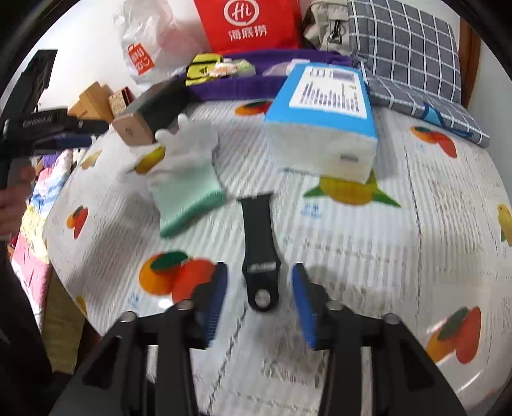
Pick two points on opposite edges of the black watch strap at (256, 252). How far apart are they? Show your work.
Physical span ~ 2.3 cm
Endpoints: (245, 253), (276, 252)
Span in the image = sqrt((276 - 245)**2 + (253 - 252)**2) = 31 px
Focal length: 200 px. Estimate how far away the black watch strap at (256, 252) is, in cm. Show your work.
Distance from the camera = focal length * physical span / span in the image = 200 * 2.3 / 31 = 14.8 cm
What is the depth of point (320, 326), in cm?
6.3
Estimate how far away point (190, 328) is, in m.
0.062
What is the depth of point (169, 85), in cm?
25.0
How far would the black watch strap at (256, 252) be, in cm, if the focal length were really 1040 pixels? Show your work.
Distance from the camera = focal length * physical span / span in the image = 1040 * 2.3 / 31 = 77.2 cm
